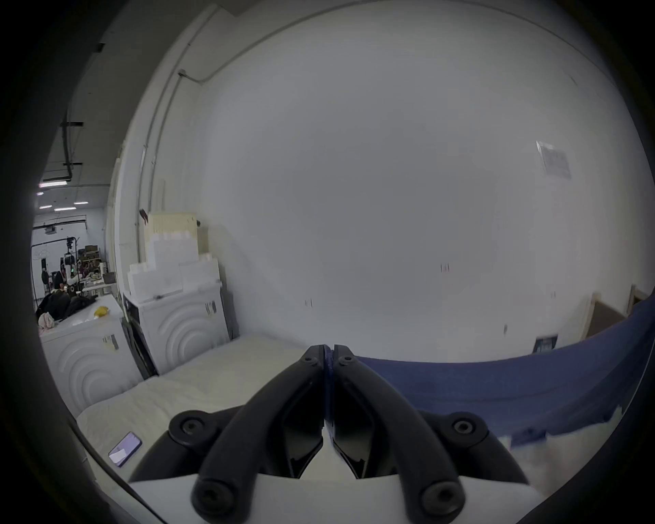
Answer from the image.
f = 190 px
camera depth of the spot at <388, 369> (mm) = 759
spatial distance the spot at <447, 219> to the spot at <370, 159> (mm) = 415
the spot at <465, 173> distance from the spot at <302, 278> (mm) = 909
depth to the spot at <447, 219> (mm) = 672
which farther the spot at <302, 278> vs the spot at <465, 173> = spot at <302, 278>
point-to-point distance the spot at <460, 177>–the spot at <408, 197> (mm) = 245
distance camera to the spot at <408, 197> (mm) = 725
